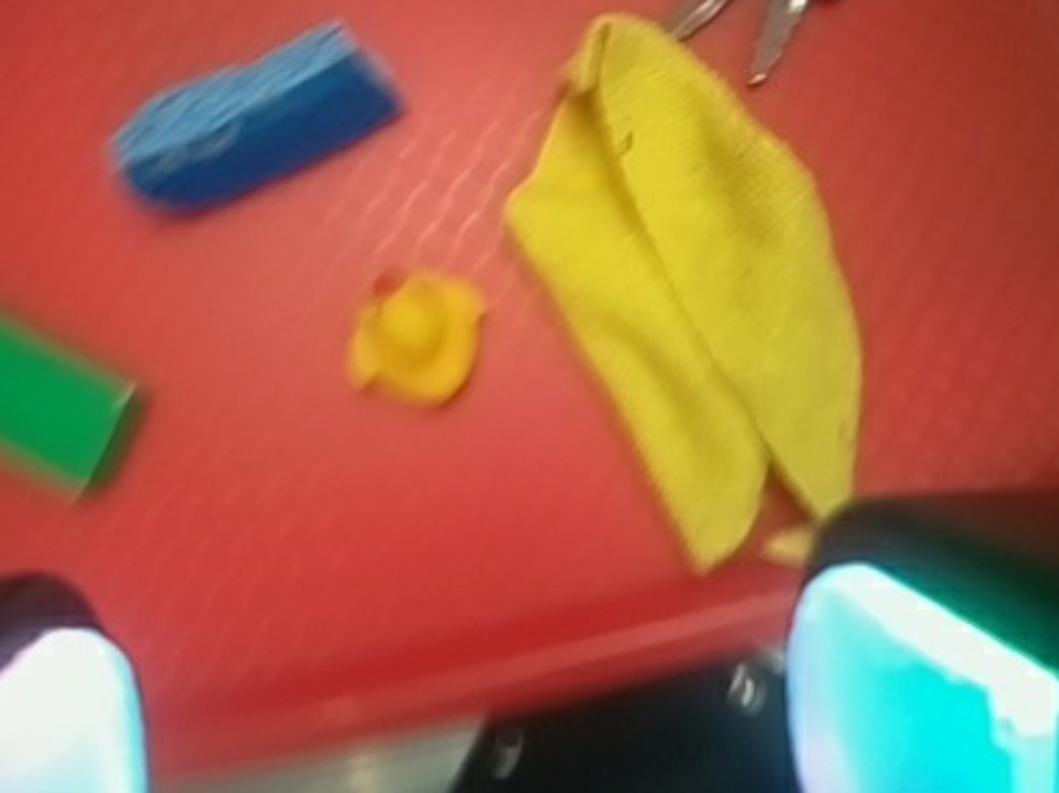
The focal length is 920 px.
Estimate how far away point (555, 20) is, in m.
0.256
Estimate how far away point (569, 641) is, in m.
0.226
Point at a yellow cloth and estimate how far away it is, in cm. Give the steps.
Location: (669, 223)
Endpoints: (578, 341), (821, 208)
Span in the image = √((821 − 578)² + (341 − 208)²) = 277 px
True span ≈ 6.7 cm
Distance from the camera = focal length × true span / span in the image = 920 × 6.7 / 277 = 22.3 cm
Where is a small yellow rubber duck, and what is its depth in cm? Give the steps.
Location: (417, 339)
Endpoints: (402, 401), (431, 274)
Span in the image = √((431 − 402)² + (401 − 274)²) = 130 px
True span ≈ 3.3 cm
Distance from the camera = focal length × true span / span in the image = 920 × 3.3 / 130 = 23.4 cm
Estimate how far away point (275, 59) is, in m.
0.228
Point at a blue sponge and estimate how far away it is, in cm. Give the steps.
Location: (237, 131)
Endpoints: (127, 177), (379, 67)
Span in the image = √((379 − 127)² + (177 − 67)²) = 275 px
True span ≈ 7.0 cm
Distance from the camera = focal length × true span / span in the image = 920 × 7.0 / 275 = 23.4 cm
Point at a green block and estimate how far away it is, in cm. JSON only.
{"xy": [23, 397], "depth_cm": 23.9}
